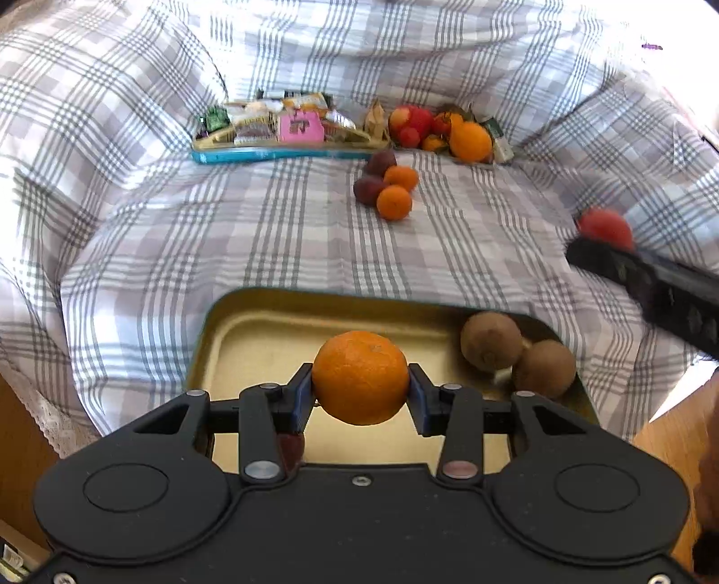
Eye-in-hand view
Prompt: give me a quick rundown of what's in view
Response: A black gripper is holding an orange fruit over a gold tray that has two round brown fruits at its right side. Behind it, on a grey and white plaid cloth, are a few small dark and orange fruits, a container of wrapped snacks and a pile of mixed fruit. Part of another black gripper or tool shows at the right, with something round and red at its tip.

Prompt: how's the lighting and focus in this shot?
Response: It's brightly lit and mostly clear, though the top right corner is blown out and the black tool at the right is blurry.

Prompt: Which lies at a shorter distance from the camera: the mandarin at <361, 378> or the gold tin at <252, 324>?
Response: The mandarin

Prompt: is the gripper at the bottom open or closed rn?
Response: It's partly open, with its fingers closed around an orange fruit.

